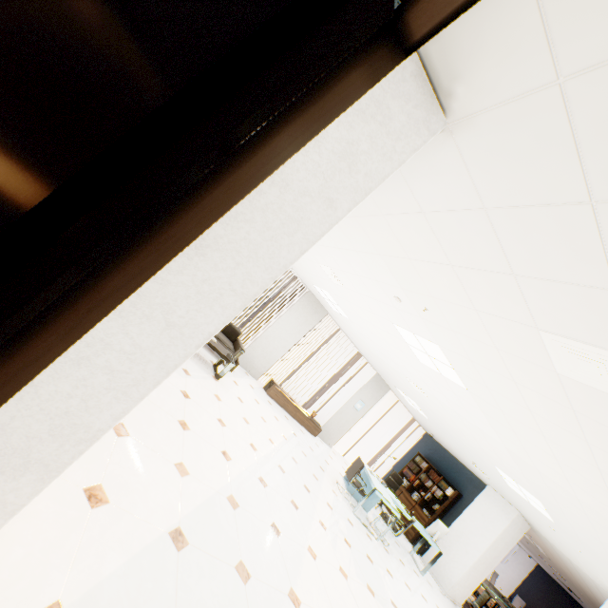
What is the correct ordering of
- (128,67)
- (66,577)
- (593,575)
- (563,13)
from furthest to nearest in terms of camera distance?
(593,575), (66,577), (563,13), (128,67)

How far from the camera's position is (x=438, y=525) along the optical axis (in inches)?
316

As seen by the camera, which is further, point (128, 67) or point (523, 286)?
point (523, 286)

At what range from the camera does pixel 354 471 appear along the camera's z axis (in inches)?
294

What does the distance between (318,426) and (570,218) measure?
951 cm

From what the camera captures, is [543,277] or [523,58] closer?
[523,58]

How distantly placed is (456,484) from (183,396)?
10155mm

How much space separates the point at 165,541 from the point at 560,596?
22118mm

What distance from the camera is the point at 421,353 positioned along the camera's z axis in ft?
15.6

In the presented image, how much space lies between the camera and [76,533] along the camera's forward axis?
1.82 m

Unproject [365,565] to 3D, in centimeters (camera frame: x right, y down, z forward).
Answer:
(103, 441, 512)

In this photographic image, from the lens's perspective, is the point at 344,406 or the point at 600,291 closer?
the point at 600,291

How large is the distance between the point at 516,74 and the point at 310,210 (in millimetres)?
904

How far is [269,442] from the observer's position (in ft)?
19.3

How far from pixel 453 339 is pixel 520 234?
1.95 m

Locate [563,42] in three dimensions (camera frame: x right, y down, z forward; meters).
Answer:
(0.82, -0.83, 0.96)

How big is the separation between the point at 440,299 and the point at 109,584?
10.4 feet

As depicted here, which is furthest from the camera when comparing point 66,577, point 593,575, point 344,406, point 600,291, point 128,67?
point 344,406

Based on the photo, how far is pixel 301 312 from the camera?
30.0ft

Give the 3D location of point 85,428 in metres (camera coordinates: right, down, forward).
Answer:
(-0.91, 0.52, 1.27)

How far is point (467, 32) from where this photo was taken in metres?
1.15

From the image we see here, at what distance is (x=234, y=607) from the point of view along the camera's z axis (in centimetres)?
233

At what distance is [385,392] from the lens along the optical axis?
1102 centimetres
